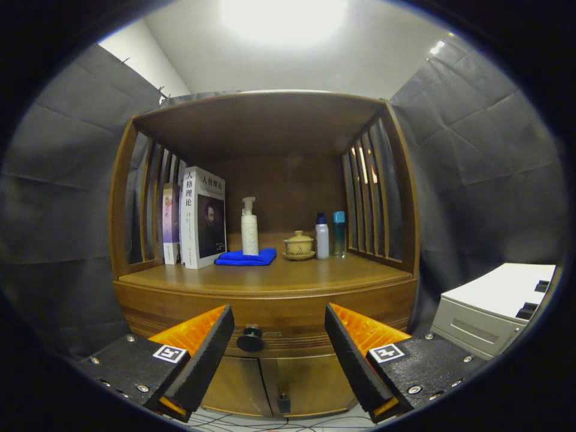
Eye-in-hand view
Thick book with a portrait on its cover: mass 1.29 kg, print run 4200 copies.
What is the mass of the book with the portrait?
The book with the portrait has a mass of 1.29 kg.
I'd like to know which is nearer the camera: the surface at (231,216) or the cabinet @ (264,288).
cabinet @ (264,288)
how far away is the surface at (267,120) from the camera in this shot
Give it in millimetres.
401
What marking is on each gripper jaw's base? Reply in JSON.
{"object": "gripper jaw base", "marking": "black and white square tag"}
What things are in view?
There is a wooden cabinet with books, a pump bottle, a blue cloth, a lidded cup on a saucer and two other bottles, plus gripper jaws, dark fabric walls and a pale box.
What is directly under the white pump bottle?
A folded blue cloth
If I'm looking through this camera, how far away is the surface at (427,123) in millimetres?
864
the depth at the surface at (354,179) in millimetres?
543
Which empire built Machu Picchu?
The Inca Empire
